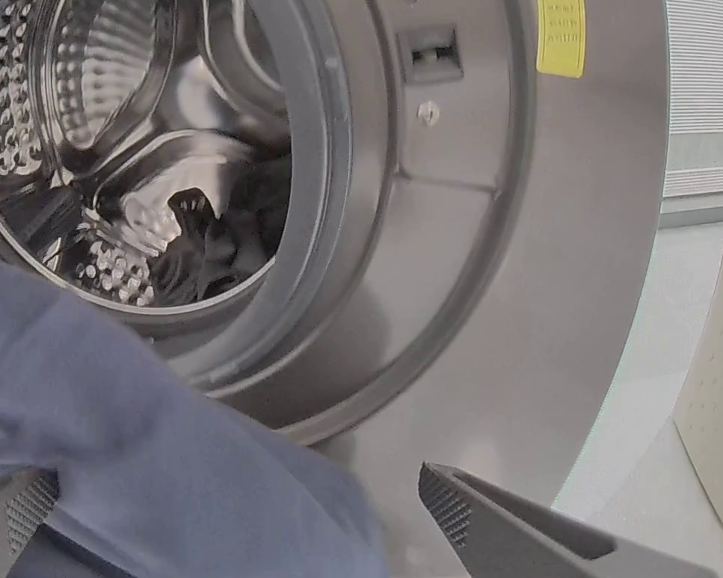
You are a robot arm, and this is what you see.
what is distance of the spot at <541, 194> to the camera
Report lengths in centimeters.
15.4 centimeters
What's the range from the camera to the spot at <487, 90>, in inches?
5.3 inches
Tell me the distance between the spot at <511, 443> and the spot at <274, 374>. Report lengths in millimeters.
151 millimeters
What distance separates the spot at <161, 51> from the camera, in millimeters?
343 millimeters
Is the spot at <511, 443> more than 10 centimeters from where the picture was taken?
yep
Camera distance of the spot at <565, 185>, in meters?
0.152 meters
